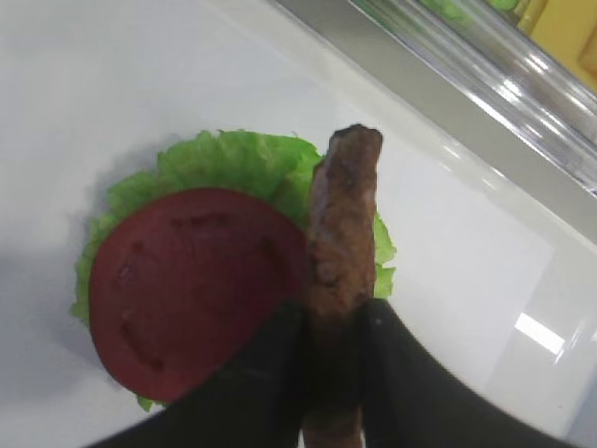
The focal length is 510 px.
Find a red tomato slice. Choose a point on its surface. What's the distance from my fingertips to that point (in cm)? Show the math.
Where the fingertips would meet: at (333, 337), depth ≈ 12.2 cm
Red tomato slice: at (190, 274), depth ≈ 18.4 cm
Ahead = object depth − fingertip depth = 18.4 − 12.2 = 6.2 cm
Right of the fingertips ≈ -5.2 cm
Down from the fingertips ≈ -1.0 cm
Straight-line distance = √(ahead² + right² + down²) = √(6.2² + (-5.2)² + (-1.0)²) = 8.2 cm
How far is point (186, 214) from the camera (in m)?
0.18
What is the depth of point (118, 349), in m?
0.18
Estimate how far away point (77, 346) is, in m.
0.20
